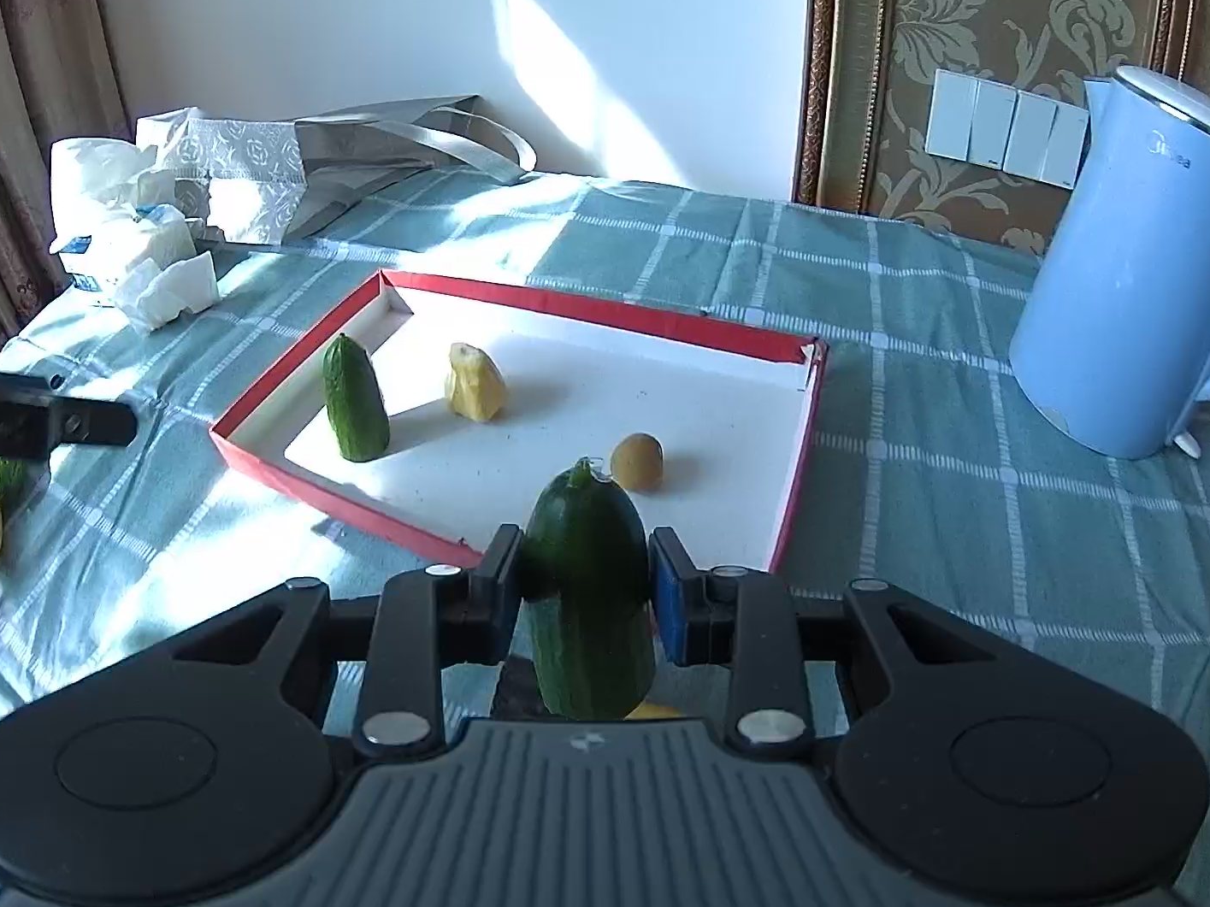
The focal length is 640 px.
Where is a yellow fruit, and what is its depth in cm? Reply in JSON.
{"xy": [474, 386], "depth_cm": 34.6}
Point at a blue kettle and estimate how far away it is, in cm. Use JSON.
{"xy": [1130, 314], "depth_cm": 27.8}
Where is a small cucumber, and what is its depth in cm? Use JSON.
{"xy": [356, 409], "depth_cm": 33.2}
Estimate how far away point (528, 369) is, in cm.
40.3
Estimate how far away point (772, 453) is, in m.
0.339
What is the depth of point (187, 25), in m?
0.822
